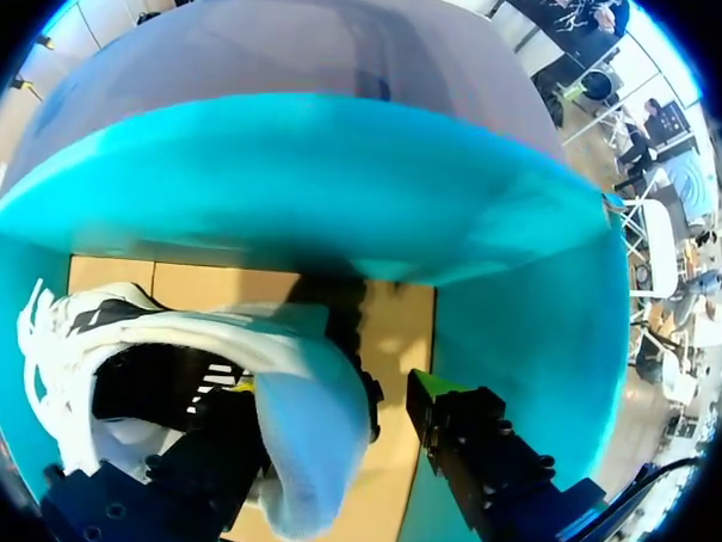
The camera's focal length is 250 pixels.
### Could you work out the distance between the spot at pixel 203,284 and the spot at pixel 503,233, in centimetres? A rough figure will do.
17

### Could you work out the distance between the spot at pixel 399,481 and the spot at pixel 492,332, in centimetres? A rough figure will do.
15

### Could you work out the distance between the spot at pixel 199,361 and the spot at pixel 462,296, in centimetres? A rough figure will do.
15

